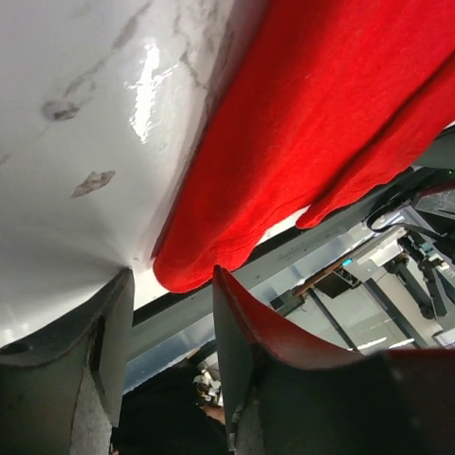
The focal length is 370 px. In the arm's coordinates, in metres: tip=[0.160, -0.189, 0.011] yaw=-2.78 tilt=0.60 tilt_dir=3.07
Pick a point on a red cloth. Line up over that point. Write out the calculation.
Red cloth: at (346, 85)
Where the gripper would land: (169, 275)
Gap right in the picture ≈ 0.061 m
Gap up in the picture ≈ 0.066 m
Picture right, in the arm's axes = (cos(yaw), sin(yaw)) = (cos(-2.78), sin(-2.78)) = (-0.935, -0.354)
Picture up, in the arm's axes = (-sin(yaw), cos(yaw)) = (0.354, -0.935)
Move = gap right · picture right + gap up · picture up = 0.061 · (-0.935, -0.354) + 0.066 · (0.354, -0.935) = (-0.034, -0.083) m
New position = tip + move = (0.160, -0.189) + (-0.034, -0.083) = (0.126, -0.272) m
Length of the move = √((-0.034)² + (-0.083)²) = 0.090 m
Lined up before the move (within 0.02 m)? 0.090 ≥ 0.02, so no
